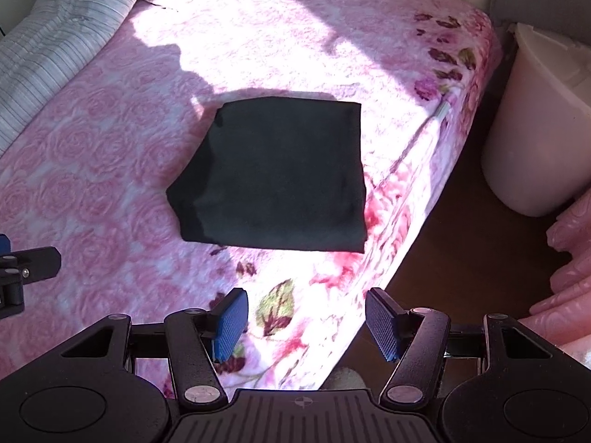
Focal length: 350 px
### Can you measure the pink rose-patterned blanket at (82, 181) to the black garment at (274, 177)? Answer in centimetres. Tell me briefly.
Best guess: 39.9 centimetres.

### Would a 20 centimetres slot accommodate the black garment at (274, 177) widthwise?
nope

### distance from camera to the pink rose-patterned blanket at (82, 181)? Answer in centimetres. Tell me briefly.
I'd say 56.3 centimetres.

